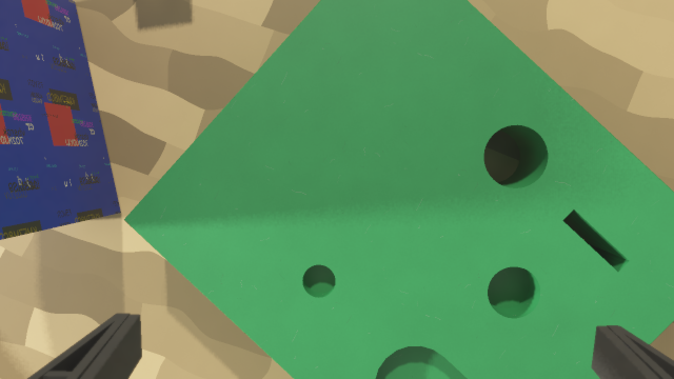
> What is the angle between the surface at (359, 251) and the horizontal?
around 0°
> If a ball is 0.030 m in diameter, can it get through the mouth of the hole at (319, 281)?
no
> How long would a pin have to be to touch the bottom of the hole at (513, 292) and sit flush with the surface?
around 0.019 m
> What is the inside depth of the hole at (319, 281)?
around 0.010 m
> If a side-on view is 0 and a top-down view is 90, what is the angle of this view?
around 85°
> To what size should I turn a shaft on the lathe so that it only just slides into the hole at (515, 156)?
around 0.029 m
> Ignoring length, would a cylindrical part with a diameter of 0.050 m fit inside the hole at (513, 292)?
no
